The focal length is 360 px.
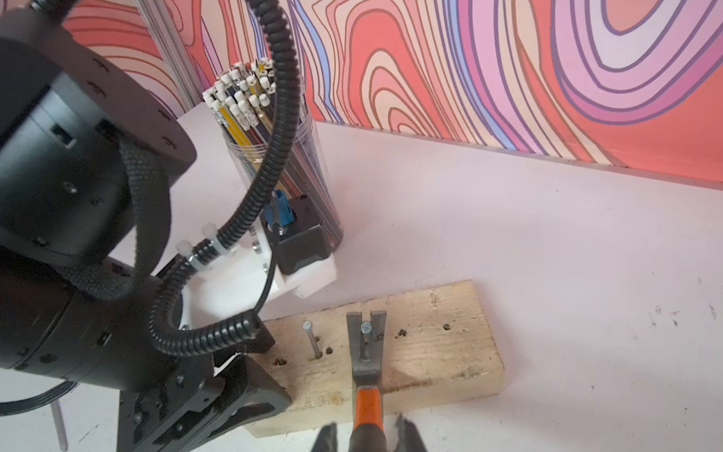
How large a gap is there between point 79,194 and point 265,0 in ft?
0.306

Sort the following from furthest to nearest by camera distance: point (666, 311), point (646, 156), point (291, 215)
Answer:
point (646, 156), point (666, 311), point (291, 215)

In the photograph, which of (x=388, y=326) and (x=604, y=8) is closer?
(x=388, y=326)

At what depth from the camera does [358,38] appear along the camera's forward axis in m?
0.541

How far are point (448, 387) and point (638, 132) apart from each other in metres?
0.382

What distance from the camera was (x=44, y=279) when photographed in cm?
15.6

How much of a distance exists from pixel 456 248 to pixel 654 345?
0.609 feet

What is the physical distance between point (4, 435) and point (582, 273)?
0.560 meters

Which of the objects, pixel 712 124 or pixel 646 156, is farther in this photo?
pixel 646 156

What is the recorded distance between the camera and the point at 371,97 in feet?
1.937

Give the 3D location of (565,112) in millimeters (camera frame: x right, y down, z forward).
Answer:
(261, -135, 457)

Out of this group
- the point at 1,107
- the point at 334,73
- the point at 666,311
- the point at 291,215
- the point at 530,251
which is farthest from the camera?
the point at 334,73

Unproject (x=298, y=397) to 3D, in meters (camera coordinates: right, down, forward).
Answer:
(-0.047, 0.121, 0.269)

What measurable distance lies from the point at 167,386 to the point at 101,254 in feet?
0.258

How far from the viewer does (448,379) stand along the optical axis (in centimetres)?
25.7

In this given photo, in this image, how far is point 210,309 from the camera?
0.646 feet

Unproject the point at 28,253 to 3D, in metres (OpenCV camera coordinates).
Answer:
(-0.122, 0.010, 0.136)

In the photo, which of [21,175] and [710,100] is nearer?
[21,175]

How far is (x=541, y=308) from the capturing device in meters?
0.325

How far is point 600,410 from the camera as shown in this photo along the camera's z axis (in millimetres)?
260

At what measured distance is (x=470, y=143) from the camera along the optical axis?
547 millimetres

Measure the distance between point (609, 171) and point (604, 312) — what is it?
0.656ft

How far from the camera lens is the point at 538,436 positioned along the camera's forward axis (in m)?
0.257
